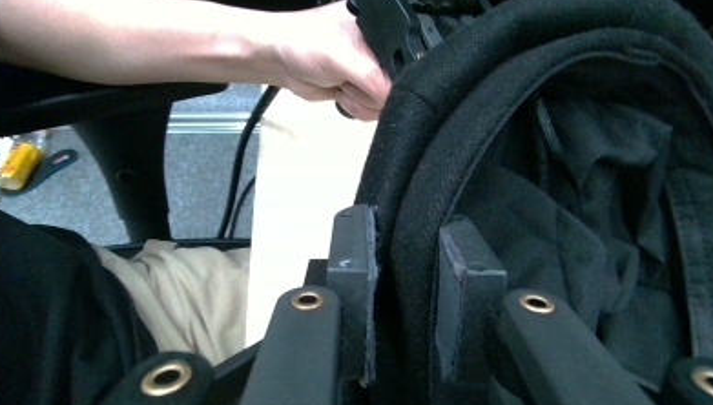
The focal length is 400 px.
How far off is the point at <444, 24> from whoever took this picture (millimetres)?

~208 mm

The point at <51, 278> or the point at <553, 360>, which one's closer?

The point at <553, 360>

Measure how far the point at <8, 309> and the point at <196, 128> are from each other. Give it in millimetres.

~1094 mm

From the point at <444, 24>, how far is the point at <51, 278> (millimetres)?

~307 mm

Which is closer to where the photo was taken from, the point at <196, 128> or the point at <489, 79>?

The point at <489, 79>

